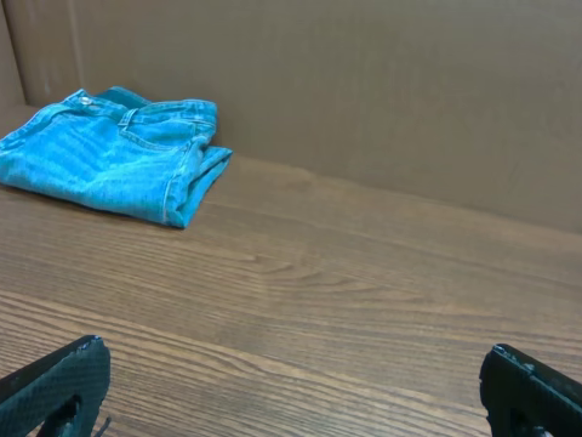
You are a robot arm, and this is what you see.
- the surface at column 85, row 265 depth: 35.9 cm
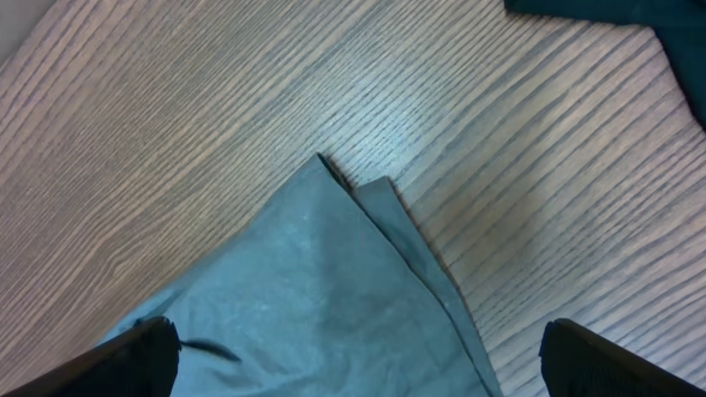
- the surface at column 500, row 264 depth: 23.7 cm
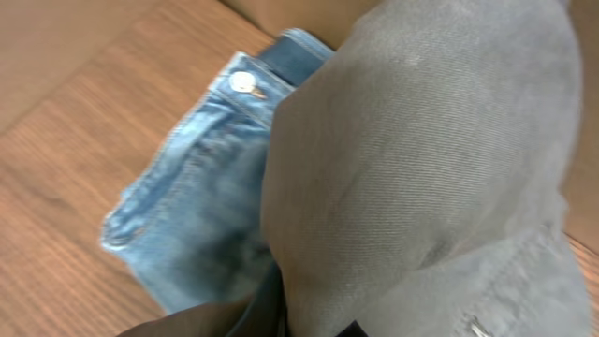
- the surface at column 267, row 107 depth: 25.2 cm
